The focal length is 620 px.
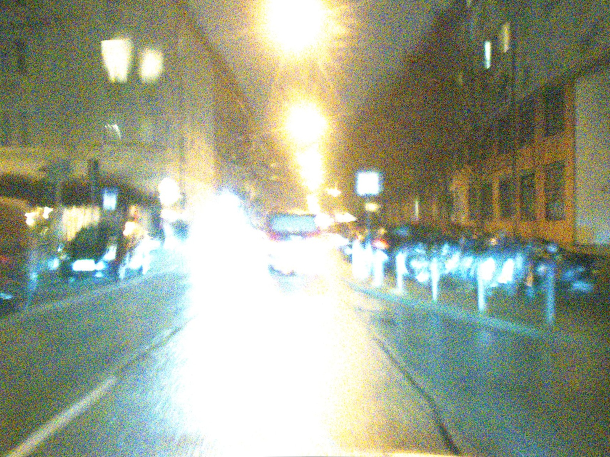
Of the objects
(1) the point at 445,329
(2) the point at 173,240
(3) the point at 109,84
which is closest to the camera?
(1) the point at 445,329

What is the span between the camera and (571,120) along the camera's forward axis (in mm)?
26349

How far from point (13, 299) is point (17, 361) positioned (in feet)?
12.5

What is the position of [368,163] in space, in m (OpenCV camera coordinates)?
(1.92, -1.87, 18.53)

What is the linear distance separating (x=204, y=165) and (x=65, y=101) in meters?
17.6

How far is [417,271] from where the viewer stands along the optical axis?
1476 cm

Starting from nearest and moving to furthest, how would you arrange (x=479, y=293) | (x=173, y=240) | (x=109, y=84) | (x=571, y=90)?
(x=479, y=293) → (x=571, y=90) → (x=109, y=84) → (x=173, y=240)

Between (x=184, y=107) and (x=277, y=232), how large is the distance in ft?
85.0

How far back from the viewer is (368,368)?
6.65 meters

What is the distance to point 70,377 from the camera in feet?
20.6

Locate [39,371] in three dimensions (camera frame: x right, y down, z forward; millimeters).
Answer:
(-2742, 1407, 6402)

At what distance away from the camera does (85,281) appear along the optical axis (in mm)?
16195

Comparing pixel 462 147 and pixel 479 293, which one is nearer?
pixel 479 293

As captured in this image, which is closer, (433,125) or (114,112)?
(433,125)

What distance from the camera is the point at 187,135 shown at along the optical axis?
4377cm

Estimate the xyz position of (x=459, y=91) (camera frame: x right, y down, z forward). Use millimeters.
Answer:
(6496, -5464, 25710)

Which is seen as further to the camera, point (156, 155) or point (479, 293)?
point (156, 155)

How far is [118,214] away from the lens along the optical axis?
31229 mm

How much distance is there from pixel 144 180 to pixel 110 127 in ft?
10.5

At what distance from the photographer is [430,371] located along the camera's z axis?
6.57 m

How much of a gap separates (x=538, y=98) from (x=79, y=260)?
22932mm

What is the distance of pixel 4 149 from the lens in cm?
3343

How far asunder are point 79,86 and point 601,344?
103ft
